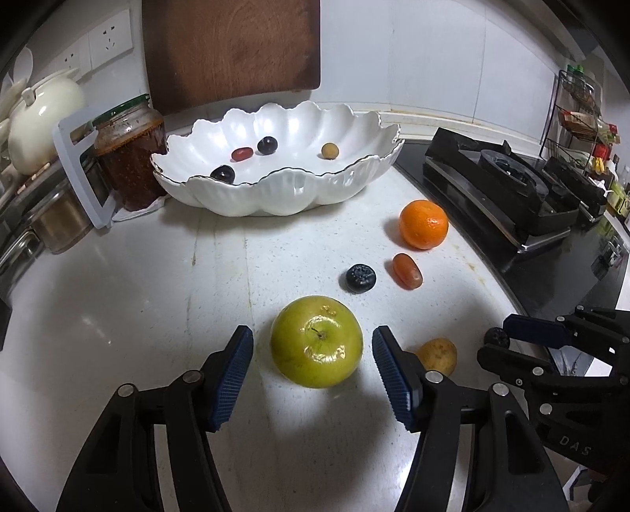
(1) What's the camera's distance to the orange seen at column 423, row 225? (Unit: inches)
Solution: ~7.1 in.
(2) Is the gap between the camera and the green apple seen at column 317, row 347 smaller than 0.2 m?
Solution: Yes.
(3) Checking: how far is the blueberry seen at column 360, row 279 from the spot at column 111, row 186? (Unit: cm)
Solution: ~33.8 cm.
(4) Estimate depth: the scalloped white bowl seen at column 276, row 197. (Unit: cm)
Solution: ~17.0 cm.
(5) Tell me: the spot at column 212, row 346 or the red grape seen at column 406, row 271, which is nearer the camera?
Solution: The spot at column 212, row 346.
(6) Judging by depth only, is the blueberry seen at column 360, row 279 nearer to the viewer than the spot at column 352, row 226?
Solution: Yes.
